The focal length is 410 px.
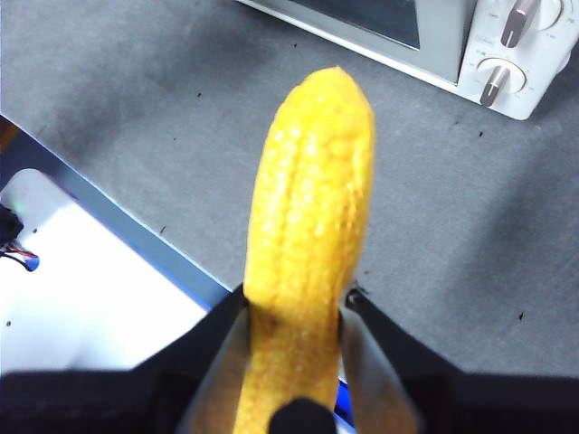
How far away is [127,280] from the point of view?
0.432m

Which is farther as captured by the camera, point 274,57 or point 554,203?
point 274,57

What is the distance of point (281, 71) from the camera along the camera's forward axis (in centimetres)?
44.9

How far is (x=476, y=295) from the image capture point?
1.156ft

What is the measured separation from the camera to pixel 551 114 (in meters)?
0.373

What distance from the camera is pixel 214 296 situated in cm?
40.9

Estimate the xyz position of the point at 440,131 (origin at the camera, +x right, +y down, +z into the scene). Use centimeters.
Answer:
(13.7, -8.1, 39.3)

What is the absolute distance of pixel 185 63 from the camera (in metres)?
0.480

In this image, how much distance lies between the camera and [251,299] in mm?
116

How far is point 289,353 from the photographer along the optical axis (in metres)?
0.115

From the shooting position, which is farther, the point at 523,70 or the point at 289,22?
the point at 289,22

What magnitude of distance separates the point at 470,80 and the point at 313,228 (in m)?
0.292

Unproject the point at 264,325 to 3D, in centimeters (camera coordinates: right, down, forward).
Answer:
(-0.9, 3.1, 11.6)

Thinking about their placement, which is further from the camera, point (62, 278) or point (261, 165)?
point (62, 278)

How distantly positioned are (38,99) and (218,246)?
322 mm

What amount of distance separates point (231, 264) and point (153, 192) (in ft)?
0.409

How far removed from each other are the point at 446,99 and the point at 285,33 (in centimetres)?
19.3

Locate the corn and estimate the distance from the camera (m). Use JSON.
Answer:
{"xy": [312, 218], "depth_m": 0.108}
